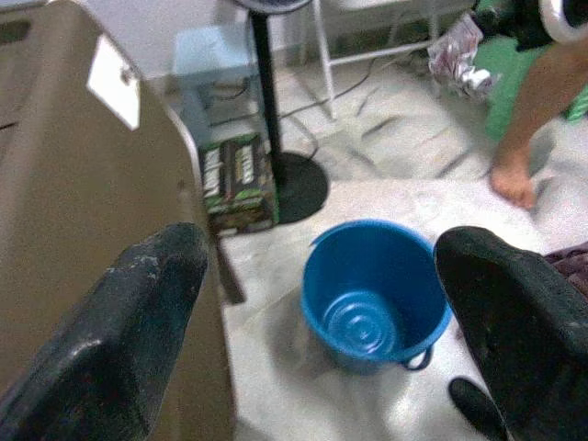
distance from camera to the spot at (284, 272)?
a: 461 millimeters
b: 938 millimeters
b: 938 millimeters
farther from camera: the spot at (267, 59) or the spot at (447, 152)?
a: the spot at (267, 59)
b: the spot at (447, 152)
b: the spot at (447, 152)
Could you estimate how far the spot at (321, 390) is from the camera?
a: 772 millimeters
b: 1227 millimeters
a: 772 millimeters
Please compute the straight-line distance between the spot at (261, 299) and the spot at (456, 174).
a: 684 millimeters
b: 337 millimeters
a: 684 millimeters
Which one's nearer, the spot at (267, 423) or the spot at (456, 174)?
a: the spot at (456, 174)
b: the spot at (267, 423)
b: the spot at (267, 423)
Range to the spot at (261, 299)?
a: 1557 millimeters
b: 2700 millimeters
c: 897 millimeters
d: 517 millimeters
c: 897 millimeters
